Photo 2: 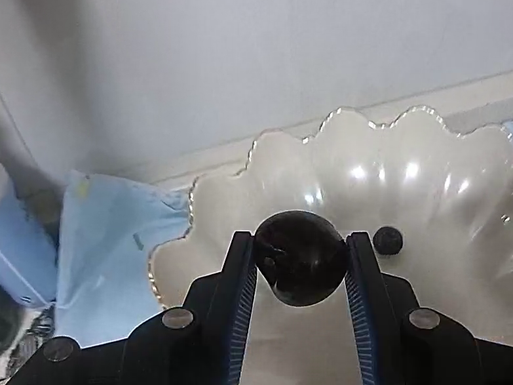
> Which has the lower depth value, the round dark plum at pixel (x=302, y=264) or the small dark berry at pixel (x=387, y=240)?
round dark plum
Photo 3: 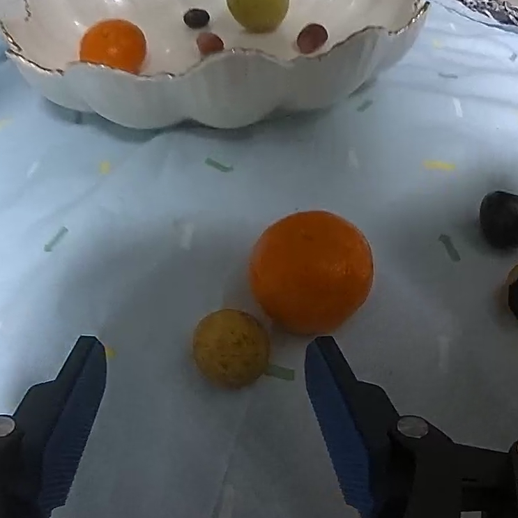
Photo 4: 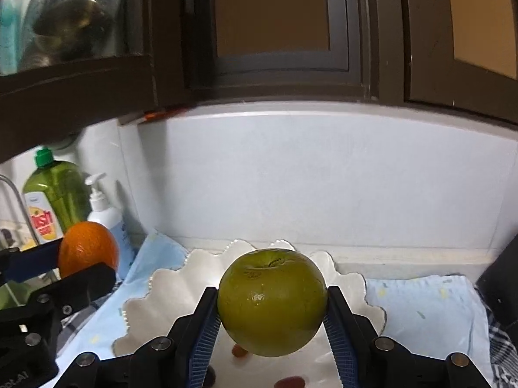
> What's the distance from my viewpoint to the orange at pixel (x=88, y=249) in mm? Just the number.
123
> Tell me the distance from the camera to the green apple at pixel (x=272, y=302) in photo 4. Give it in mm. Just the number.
94
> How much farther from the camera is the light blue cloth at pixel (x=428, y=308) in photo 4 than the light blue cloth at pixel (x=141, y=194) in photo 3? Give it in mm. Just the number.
101
